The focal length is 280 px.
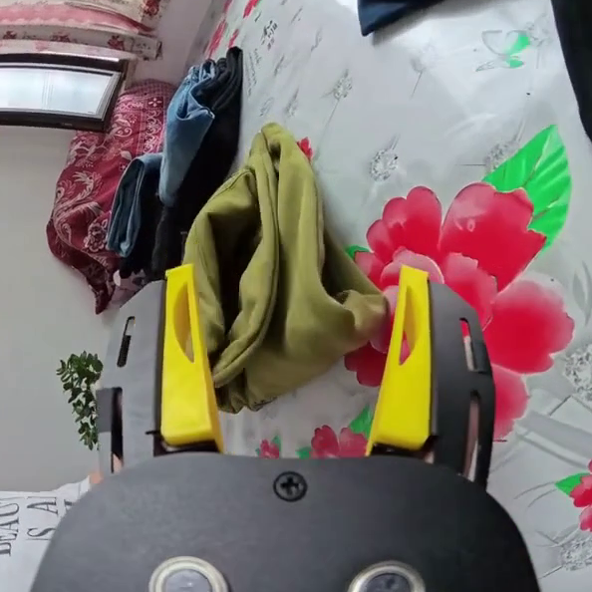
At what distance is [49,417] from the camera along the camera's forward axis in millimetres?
1197

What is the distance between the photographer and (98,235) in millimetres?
1177

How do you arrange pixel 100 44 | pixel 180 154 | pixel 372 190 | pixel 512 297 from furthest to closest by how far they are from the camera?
1. pixel 100 44
2. pixel 180 154
3. pixel 372 190
4. pixel 512 297

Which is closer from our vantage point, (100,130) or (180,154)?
(180,154)

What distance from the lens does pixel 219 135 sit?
1.769 feet

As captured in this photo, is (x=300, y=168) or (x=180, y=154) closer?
(x=300, y=168)

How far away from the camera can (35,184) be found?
134.6 centimetres

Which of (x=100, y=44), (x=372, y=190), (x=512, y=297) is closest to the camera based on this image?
(x=512, y=297)

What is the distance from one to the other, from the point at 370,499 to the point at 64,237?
1.727 meters

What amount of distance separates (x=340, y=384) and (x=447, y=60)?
35.1 centimetres

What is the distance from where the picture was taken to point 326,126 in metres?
0.332

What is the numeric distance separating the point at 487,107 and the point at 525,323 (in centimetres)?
16.8

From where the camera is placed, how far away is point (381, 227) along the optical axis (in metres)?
0.265

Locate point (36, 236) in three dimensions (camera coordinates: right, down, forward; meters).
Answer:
(-1.693, -0.347, 1.314)

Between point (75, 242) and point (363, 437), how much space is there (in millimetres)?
1558

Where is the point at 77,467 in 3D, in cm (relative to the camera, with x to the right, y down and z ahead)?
(-131.2, 109.9, 122.0)

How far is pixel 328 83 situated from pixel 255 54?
0.412 m

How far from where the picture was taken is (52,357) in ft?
4.146

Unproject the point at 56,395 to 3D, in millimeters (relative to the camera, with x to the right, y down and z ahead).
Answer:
(-1412, 632, 1246)

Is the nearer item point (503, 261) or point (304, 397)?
point (503, 261)

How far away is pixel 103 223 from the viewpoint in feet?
3.793

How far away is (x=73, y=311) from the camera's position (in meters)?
1.373

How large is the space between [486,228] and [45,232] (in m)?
2.159
